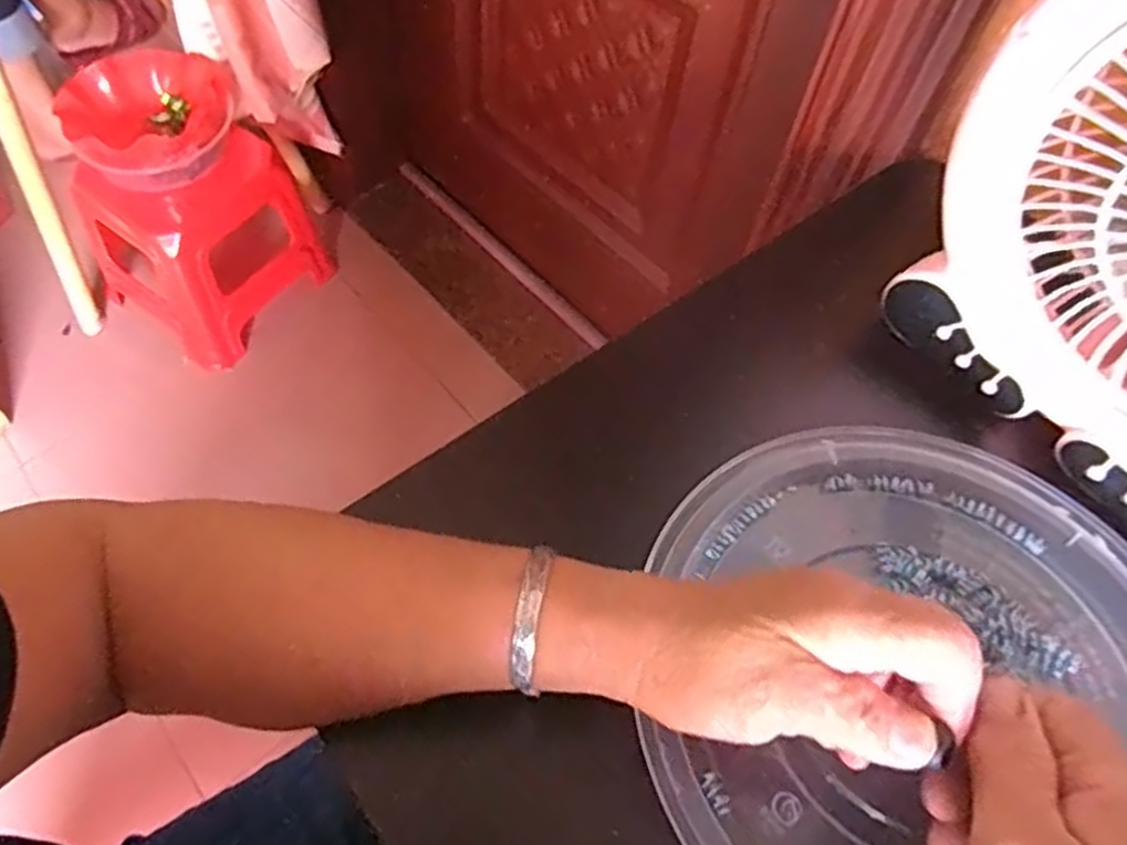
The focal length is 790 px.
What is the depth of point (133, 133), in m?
1.15
